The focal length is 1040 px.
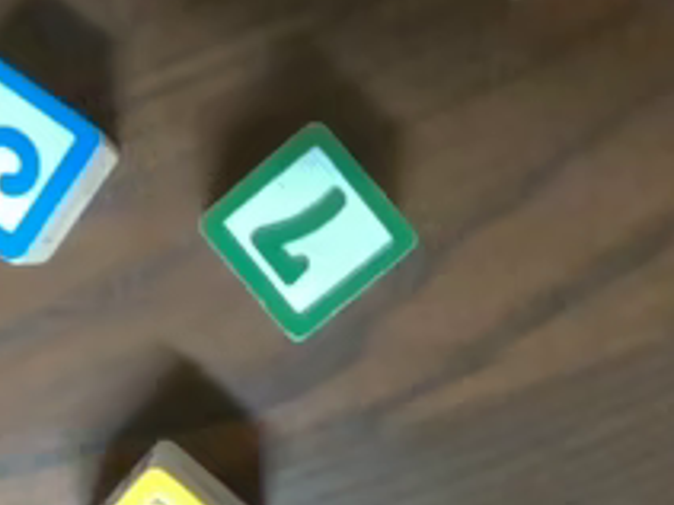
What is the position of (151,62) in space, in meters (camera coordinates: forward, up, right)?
(0.225, 0.041, -0.040)

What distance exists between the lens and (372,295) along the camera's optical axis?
0.229 meters

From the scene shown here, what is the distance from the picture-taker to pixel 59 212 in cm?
19.4

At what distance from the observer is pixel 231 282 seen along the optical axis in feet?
0.740

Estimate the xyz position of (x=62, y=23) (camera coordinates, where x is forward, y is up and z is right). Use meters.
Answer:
(0.223, 0.049, -0.060)

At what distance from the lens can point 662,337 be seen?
0.235m

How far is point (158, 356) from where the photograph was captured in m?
0.224

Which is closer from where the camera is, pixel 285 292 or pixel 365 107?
pixel 285 292

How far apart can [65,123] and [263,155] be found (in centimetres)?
4.9

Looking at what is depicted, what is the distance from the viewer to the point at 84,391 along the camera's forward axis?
22.2cm

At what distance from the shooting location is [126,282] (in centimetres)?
22.3

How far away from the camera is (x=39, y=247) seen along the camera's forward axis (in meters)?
0.199

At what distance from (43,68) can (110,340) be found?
61 millimetres

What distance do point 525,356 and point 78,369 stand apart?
9.7cm

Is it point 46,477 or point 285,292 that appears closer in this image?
point 285,292

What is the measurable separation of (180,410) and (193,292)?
26mm

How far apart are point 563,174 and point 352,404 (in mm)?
66

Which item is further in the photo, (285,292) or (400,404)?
(400,404)

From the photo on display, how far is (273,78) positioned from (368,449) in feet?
0.271

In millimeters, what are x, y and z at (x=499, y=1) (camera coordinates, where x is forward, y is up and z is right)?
(233, 52, 32)

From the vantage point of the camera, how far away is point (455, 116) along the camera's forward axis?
0.231 m
